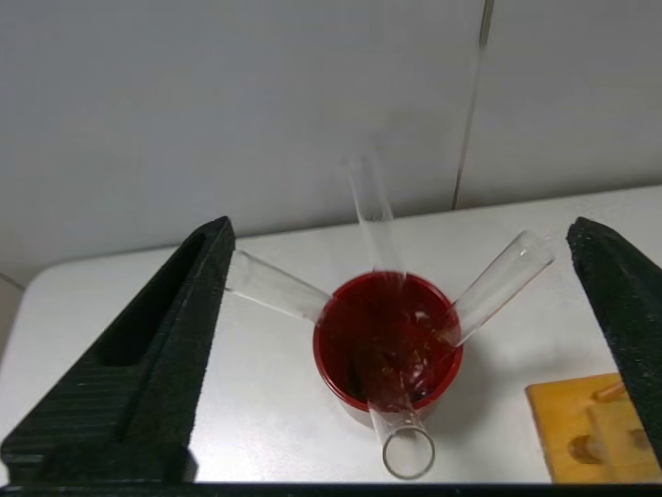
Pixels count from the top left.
1. What's the z-distance of pixel [131, 334] from the camera? (Unit: m)
0.086 m or so.
2. How far away from the viewer does pixel [532, 214] sit? (Unit: m)
0.370 m, roughly.
3. Give me the direct distance from pixel [476, 34] to pixel [622, 473]. (Unit: m)
It comes to 0.242 m.
4. camera to pixel [7, 23] distance pls
(Unit: m)
Looks like 0.234 m.
5. What's the distance to pixel [476, 34] from the camera position? (Unit: m)
Looks like 0.254 m.
6. Which lies at a shorter distance from the camera: pixel [622, 473] or pixel [512, 393]?
Pixel [622, 473], by the look of it.
7. i need the depth for pixel [603, 346]
(Unit: m)
Roughly 0.305 m from the viewpoint.
8. Could you work out the distance between pixel [131, 334] and pixel [603, 346]? (Unit: m)
Looks like 0.325 m.
